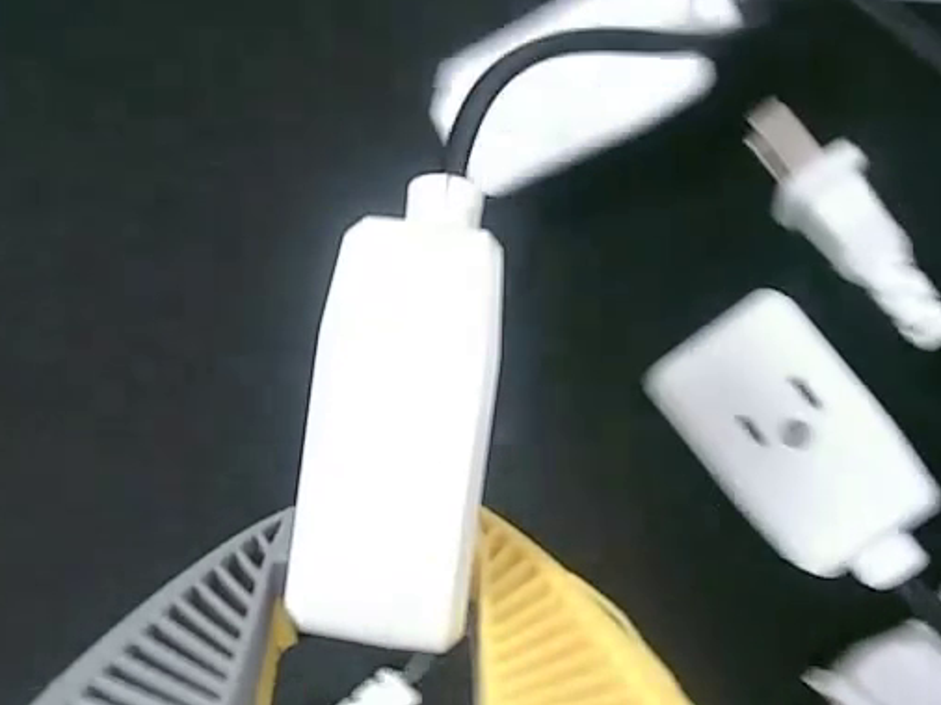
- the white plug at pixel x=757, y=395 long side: 5.8 cm.
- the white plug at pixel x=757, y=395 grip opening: 3.2 cm.
